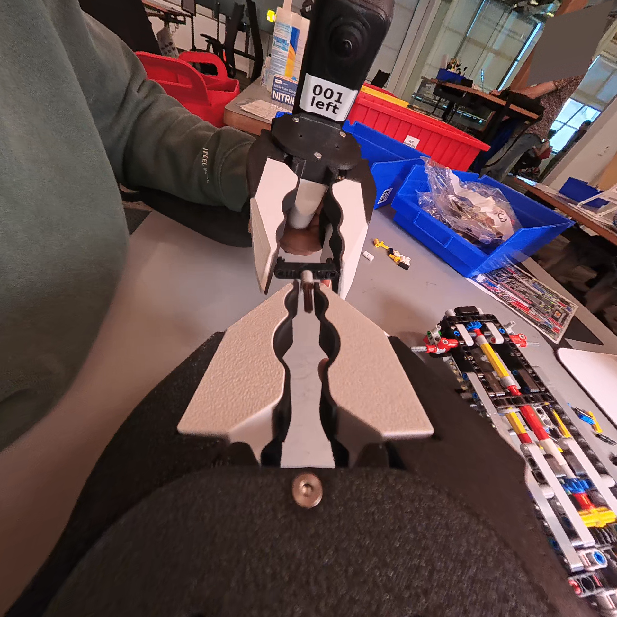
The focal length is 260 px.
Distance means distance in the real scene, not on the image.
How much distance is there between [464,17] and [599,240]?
615.3 centimetres

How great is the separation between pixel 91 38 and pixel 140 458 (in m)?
0.369

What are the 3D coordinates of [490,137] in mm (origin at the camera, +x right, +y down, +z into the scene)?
(1888, -1774, 2689)

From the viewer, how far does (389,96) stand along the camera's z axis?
1.137 metres

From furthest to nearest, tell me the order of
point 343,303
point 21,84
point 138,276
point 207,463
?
point 138,276, point 21,84, point 343,303, point 207,463

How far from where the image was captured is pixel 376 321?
11.75 inches

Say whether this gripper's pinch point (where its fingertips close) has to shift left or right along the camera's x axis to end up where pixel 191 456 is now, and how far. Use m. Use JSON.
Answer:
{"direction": "left", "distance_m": 0.026}

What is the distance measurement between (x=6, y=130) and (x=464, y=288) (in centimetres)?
50.2

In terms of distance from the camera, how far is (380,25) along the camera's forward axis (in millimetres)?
146

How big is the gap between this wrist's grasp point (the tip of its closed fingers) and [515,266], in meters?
0.582

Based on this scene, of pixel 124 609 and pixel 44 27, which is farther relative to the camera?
pixel 44 27

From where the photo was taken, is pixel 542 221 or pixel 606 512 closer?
pixel 606 512

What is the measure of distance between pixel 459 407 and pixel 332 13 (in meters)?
0.207

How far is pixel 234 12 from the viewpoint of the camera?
2890mm

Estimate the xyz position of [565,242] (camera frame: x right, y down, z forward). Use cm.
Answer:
(290.6, -74.8, 293.2)

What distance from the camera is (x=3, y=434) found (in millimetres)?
137

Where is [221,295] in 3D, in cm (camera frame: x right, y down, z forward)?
(-8.8, -1.3, 26.1)

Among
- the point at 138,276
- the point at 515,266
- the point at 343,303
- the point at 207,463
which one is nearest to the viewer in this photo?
the point at 207,463

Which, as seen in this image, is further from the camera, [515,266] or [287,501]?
[515,266]

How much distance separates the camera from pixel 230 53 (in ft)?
10.251

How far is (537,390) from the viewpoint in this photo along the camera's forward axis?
0.696 ft

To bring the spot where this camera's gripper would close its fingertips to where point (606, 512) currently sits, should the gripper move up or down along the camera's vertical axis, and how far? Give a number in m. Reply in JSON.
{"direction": "down", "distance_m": 0.142}

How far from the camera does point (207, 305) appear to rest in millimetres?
247

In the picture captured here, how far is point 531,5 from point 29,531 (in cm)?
768.5

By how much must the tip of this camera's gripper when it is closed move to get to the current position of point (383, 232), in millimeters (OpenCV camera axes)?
(137, -125, 322)

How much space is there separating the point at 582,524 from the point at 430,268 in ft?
1.114

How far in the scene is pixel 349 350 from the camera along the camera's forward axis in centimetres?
8.8
